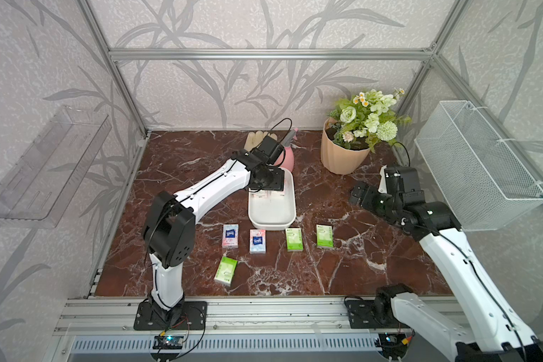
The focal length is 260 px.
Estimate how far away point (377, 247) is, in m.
0.89
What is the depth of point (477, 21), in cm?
79.7
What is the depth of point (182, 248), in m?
0.49
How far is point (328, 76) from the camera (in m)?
1.06
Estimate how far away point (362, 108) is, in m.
0.88
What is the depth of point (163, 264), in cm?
50.7
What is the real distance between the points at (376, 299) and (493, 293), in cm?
31.4
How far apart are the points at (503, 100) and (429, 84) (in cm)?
31.9
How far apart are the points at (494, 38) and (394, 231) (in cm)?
65.8
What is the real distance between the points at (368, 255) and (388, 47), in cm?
74.8
